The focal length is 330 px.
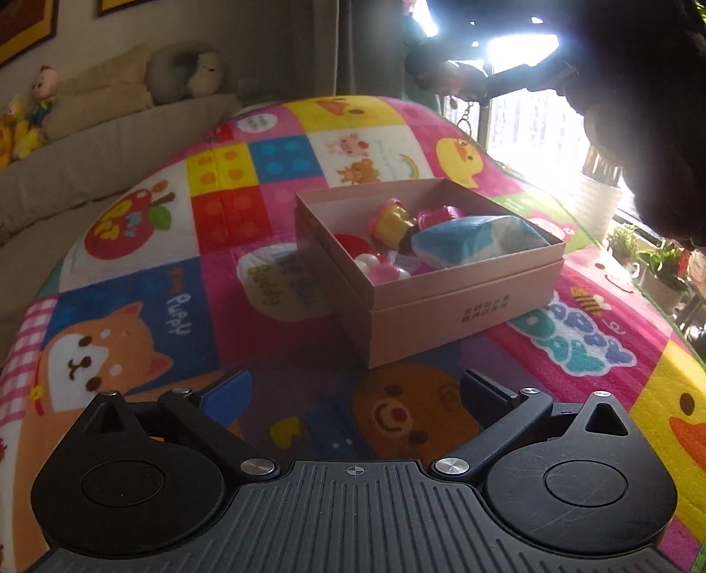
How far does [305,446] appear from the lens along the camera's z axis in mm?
177

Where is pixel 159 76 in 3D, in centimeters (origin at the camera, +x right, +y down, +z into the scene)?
(-70.1, -77.4, 84.9)

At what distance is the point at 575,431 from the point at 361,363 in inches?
7.00

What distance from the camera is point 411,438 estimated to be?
0.18m

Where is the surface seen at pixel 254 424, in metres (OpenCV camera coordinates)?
(-0.062, 0.084, 0.189)

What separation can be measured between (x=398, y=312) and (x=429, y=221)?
0.548 feet

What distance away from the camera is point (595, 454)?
2.09 inches

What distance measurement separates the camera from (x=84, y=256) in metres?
0.32

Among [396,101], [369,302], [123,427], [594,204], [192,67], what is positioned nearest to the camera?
[123,427]

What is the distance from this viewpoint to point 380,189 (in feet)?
1.22

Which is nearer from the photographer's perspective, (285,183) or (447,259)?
(447,259)

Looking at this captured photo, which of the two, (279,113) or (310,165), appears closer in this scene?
(310,165)

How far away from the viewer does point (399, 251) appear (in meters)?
0.34

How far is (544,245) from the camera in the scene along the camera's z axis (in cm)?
25.8

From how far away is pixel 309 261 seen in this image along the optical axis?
32.4 cm

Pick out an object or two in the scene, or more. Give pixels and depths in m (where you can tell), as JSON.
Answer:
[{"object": "yellow cup toy", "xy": [391, 223], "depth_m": 0.345}, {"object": "dark sleeve", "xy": [640, 110]}, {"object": "blue-white tissue packet", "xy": [477, 240], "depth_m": 0.245}, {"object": "colourful mat", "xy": [177, 309], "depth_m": 0.284}, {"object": "pink pig toy", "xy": [383, 271]}, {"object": "pink cardboard box", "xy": [463, 304], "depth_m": 0.227}]

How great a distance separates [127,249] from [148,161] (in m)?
0.81

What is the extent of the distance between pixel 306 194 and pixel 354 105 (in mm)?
355
